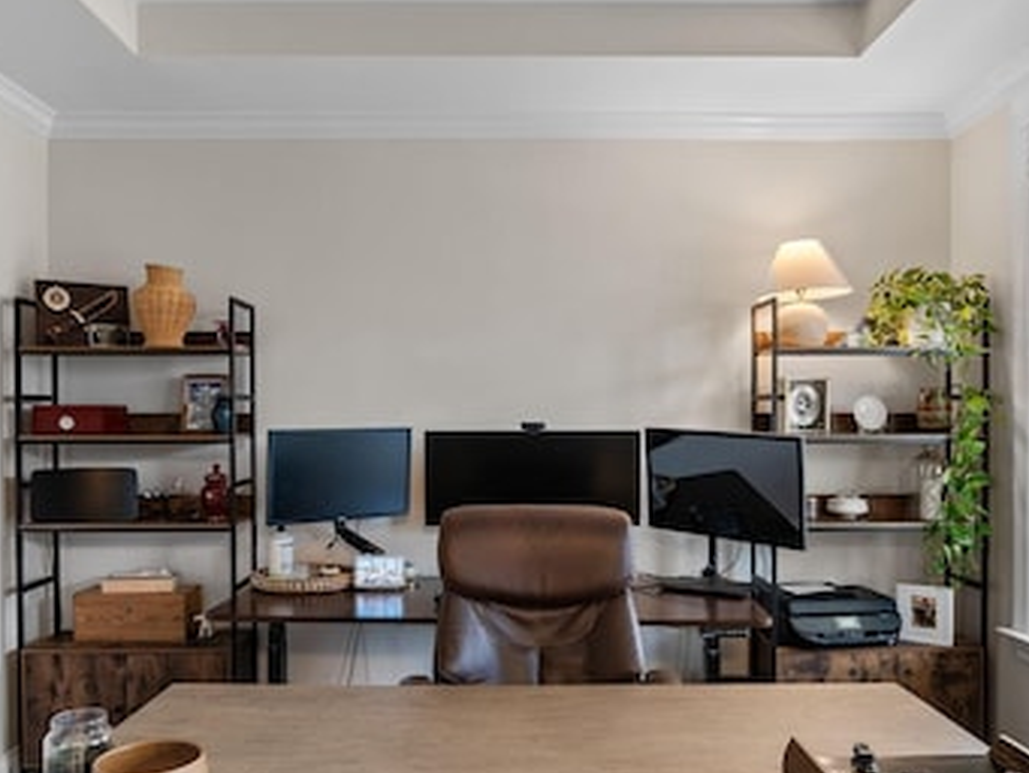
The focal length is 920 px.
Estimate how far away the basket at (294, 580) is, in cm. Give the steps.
Endpoints: (249, 583), (351, 579)
Physical size ≈ 37.7 cm
Size in pixels = √((351 - 249)² + (583 - 579)²) = 102 px
Depth = focal length · physical size / size in pixels = 920 · 37.7 / 102 = 340.0 cm
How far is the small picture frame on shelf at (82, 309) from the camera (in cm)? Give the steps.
Endpoints: (35, 313), (130, 313)
Physical size ≈ 35.8 cm
Size in pixels = 130 - 35 = 95 px
Depth = focal length · physical size / size in pixels = 920 · 35.8 / 95 = 346.7 cm
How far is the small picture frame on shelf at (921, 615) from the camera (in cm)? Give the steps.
Endpoints: (924, 584), (924, 645)
Physical size ≈ 22.4 cm
Size in pixels = 645 - 584 = 61 px
Depth = focal length · physical size / size in pixels = 920 · 22.4 / 61 = 337.8 cm
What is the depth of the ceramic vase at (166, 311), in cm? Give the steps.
Endpoints: (161, 263), (161, 349)
Physical size ≈ 32.0 cm
Size in pixels = 349 - 263 = 86 px
Depth = focal length · physical size / size in pixels = 920 · 32.0 / 86 = 342.3 cm
